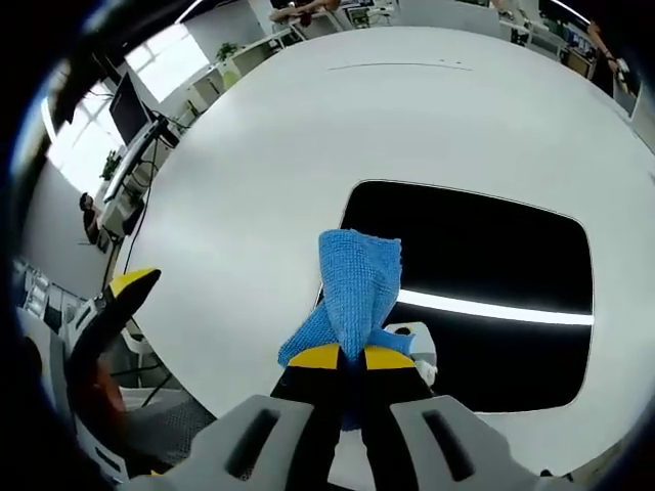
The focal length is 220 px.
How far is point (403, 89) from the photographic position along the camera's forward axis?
235 millimetres

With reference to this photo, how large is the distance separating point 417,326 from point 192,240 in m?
0.262

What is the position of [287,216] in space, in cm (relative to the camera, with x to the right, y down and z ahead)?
(-4.8, -3.1, 19.3)

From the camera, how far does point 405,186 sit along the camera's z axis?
167 millimetres

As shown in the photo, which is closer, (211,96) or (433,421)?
(433,421)

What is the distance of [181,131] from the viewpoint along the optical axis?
3038 mm

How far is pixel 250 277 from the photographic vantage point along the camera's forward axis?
0.179 meters

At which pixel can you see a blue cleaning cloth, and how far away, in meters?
(354, 281), 0.113 meters

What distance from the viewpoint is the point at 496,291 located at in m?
0.117

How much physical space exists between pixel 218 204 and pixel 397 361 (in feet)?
0.840

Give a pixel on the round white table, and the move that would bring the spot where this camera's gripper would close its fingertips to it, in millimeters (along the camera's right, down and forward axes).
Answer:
[256,154], offset (-122, -181, 124)

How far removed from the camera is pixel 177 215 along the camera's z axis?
266 millimetres

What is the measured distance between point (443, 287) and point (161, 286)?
0.328m

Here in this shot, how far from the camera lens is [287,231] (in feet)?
0.611

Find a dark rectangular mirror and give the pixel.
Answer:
(492, 276)

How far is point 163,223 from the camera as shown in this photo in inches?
10.90

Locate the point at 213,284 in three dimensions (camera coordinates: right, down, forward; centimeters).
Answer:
(-12.7, 3.6, 18.9)

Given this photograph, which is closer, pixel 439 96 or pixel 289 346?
pixel 289 346

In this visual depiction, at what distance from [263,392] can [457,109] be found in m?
0.358
